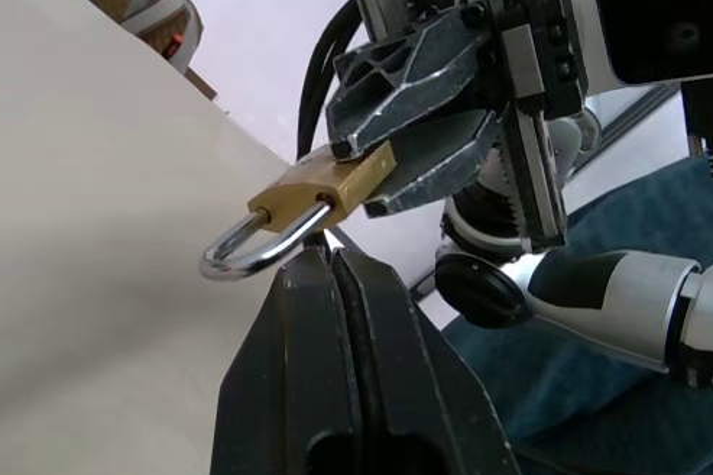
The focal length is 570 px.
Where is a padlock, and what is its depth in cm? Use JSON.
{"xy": [321, 188], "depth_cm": 10.0}
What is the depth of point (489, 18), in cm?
15.2
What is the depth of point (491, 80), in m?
0.159
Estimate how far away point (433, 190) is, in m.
0.113
